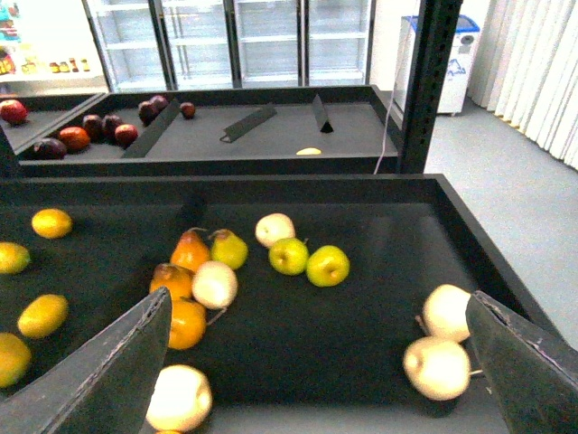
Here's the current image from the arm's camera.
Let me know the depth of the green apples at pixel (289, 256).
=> approx. 67.2 cm
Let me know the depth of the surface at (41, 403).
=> approx. 6.1 cm
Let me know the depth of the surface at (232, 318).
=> approx. 60.4 cm
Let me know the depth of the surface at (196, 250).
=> approx. 67.5 cm
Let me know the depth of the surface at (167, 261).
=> approx. 73.3 cm
